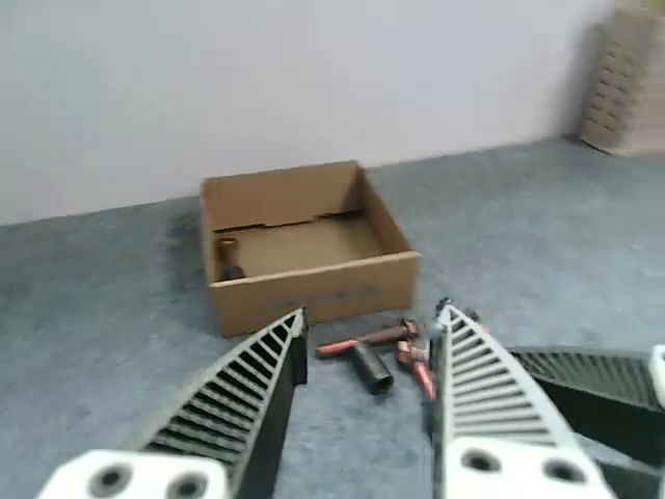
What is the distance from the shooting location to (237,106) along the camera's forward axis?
0.473 metres

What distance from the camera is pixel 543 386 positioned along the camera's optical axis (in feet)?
0.478

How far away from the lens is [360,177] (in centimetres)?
45.7

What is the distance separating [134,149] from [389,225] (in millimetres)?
263

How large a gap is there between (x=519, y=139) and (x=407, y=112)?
17.9 cm

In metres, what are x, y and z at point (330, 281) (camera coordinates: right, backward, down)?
(0.000, -0.338, 0.024)

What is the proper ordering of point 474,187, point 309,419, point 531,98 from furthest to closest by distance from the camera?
point 531,98 > point 474,187 > point 309,419

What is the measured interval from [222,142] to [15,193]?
20.2cm

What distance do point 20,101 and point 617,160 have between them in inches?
25.70

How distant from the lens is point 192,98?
454 millimetres

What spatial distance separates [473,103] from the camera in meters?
0.565

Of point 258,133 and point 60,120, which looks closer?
point 60,120

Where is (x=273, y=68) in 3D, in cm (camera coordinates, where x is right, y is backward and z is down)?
(-5.7, -46.3, -17.8)

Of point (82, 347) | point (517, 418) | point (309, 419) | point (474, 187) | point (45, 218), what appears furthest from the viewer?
point (474, 187)

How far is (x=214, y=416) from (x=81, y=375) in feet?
0.902

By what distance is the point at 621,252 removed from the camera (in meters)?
0.437

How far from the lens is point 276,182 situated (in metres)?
0.443

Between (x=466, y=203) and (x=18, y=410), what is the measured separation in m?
0.428

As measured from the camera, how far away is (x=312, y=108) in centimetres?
50.1

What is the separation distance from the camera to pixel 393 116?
1.770ft

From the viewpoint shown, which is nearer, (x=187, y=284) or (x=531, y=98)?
(x=187, y=284)

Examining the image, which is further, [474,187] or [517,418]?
[474,187]

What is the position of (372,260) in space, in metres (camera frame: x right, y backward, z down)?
(0.030, -0.340, 0.009)
